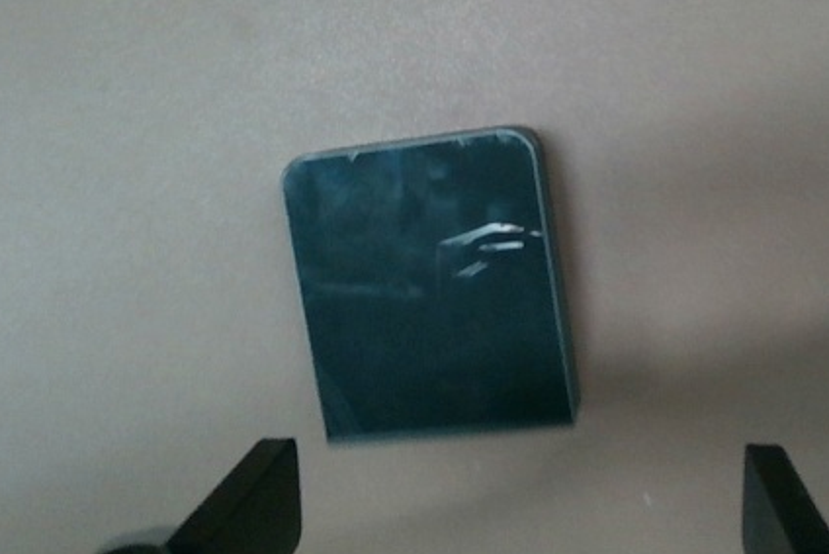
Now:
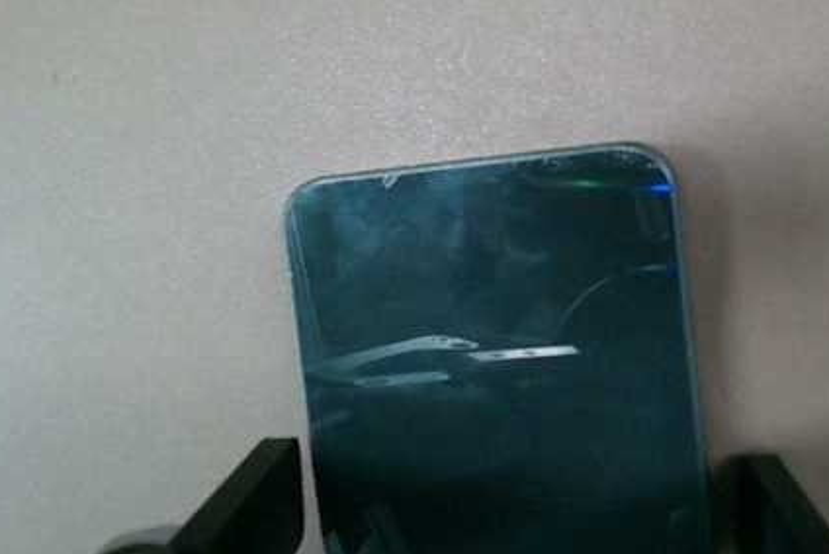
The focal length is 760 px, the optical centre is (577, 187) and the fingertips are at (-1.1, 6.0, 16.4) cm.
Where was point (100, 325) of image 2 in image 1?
[148, 264]
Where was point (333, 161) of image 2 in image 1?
[311, 142]
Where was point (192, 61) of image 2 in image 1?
[204, 73]
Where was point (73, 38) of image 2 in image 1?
[112, 56]
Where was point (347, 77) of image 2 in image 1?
[318, 84]
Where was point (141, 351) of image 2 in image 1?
[179, 280]
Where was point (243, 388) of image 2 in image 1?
[254, 301]
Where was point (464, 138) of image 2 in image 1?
[401, 124]
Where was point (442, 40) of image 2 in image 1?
[383, 57]
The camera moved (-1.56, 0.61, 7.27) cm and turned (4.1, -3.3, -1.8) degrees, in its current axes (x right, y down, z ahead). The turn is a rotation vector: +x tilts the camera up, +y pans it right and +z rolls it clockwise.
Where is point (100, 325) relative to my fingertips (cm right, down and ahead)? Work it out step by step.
Same point in image 1: (148, 264)
Lens distortion: small
With the camera's turn undone = (148, 264) rotated by (-4.1, 3.3, 1.8) degrees = (197, 304)
Parallax in x = 197 − 100 = 97 px
Pixels from centre = 197 − 577 = -380 px
Depth = (focal length × move right − pixels from centre × move ahead) ÷ parallax = (760 × (-1.56) − (-380) × 7.27) ÷ 97 = (-1185.6 − (-2762.6)) ÷ 97 = 1577 ÷ 97 = 16.3 cm
Right of the camera = (x − centre x) × depth ÷ focal length = (100 − 577) × 16.3 ÷ 760 = -10.2 cm
Down from the camera = (y − centre y) × depth ÷ focal length = (325 − 187) × 16.3 ÷ 760 = 3.0 cm
From the fingertips = (right, down, depth) − fingertips = (-10.2, 3.0, 16.3) − (-1.1, 6.0, 16.4) = (-9.1, -3.0, -0.1) cm
Is that point where the fingertips would close? no
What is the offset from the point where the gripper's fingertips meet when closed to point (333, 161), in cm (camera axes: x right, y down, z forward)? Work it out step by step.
Same point in image 1: (311, 142)
Lens distortion: small
With the camera's turn undone = (311, 142) rotated by (-4.1, 3.3, 1.8) degrees = (360, 189)
Parallax in y = 189 − 161 = 28 px
Pixels from centre = 189 − 187 = 2 px
Depth = (focal length × move down − pixels from centre × move ahead) ÷ parallax = (760 × 0.61 − 2 × 7.27) ÷ 28 = (463.6 − 14.54) ÷ 28 = 449.06 ÷ 28 = 16.0 cm
Right of the camera = (x − centre x) × depth ÷ focal length = (333 − 577) × 16.0 ÷ 760 = -5.1 cm
Down from the camera = (y − centre y) × depth ÷ focal length = (161 − 187) × 16.0 ÷ 760 = -0.5 cm
From the fingertips = (right, down, depth) − fingertips = (-5.1, -0.5, 16.0) − (-1.1, 6.0, 16.4) = (-4.0, -6.5, -0.4) cm
Is that point where the fingertips would close? no
